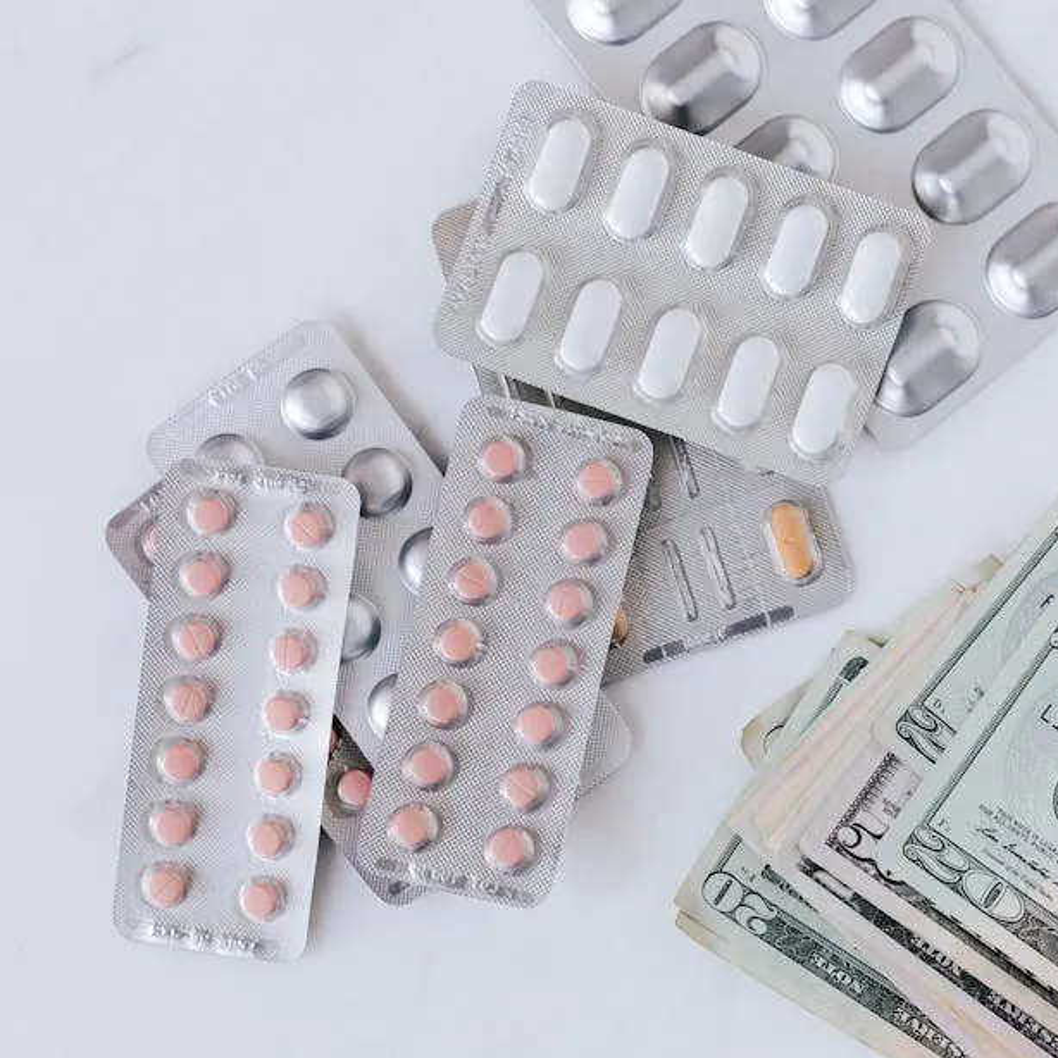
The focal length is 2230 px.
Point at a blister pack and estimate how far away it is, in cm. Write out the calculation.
Location: (505, 652)
Edge pixels: (450, 889), (564, 414)
Size in pixels = sqrt((564 - 450)^2 + (889 - 414)^2) = 488 px
Real size ≈ 10.5 cm
Distance from the camera = focal length * real size / size in pixels = 2230 * 10.5 / 488 = 48.0 cm
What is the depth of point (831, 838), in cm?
47.5
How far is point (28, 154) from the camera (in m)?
0.488
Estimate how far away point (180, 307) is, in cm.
48.8
